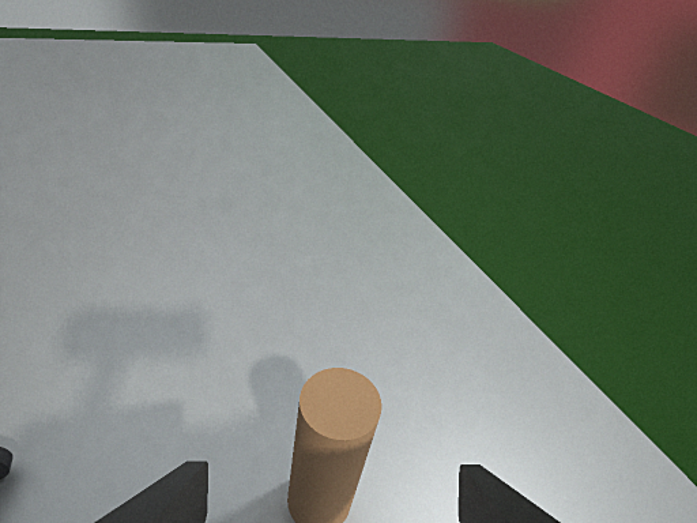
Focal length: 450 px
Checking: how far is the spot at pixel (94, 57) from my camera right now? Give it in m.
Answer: ~0.641 m
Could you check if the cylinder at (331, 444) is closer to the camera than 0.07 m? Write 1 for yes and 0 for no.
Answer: 0
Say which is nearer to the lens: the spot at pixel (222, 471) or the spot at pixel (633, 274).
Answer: The spot at pixel (222, 471)
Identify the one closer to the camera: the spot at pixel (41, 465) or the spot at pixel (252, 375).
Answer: The spot at pixel (41, 465)
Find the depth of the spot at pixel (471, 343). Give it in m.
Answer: ~0.314 m
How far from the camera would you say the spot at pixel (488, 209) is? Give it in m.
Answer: ~2.392 m
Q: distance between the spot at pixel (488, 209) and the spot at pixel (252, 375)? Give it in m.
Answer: ~2.291 m
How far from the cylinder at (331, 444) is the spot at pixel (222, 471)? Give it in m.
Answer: ~0.094 m
